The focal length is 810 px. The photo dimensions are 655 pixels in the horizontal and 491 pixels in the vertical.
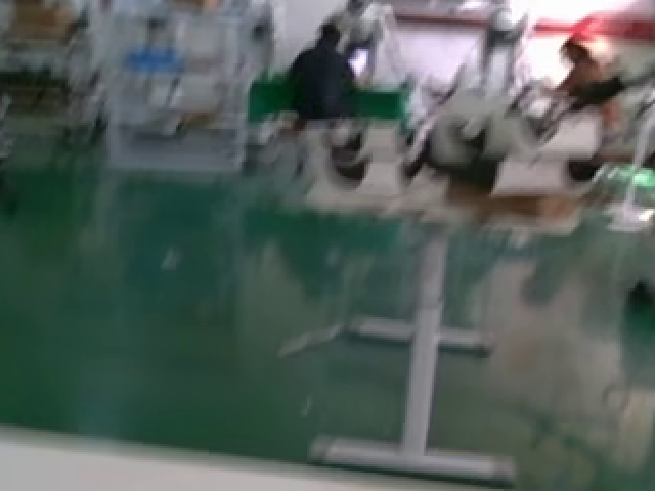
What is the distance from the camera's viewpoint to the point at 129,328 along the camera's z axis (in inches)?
113.56

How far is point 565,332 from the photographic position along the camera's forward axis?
3.123 m

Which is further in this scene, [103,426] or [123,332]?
[123,332]

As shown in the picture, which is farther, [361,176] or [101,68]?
[101,68]

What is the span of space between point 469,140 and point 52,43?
5.133 m

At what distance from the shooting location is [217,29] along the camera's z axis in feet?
19.567

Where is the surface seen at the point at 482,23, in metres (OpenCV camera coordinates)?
(1.130, -1.608, 6.024)

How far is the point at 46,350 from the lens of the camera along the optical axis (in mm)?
2617

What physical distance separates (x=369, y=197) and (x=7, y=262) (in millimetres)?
2266

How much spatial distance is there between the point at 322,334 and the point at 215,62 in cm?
354.4

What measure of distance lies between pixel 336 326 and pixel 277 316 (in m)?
0.241

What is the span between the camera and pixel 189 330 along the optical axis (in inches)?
114.26

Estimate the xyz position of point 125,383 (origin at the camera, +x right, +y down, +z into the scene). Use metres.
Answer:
(-0.610, 0.421, 2.412)

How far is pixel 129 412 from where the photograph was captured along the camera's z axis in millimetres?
2226

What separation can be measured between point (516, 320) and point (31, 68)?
4.451 metres

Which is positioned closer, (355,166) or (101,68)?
(355,166)

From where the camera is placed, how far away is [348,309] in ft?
10.612

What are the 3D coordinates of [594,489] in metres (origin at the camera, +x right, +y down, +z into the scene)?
(0.672, 0.615, 1.950)

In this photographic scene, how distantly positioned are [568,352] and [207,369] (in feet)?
4.269

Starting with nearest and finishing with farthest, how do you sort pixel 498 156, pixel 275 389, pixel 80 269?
pixel 498 156 < pixel 275 389 < pixel 80 269

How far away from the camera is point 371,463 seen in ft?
6.593

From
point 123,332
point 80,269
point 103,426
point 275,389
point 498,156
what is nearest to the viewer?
point 498,156

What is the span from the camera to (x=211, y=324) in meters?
2.967
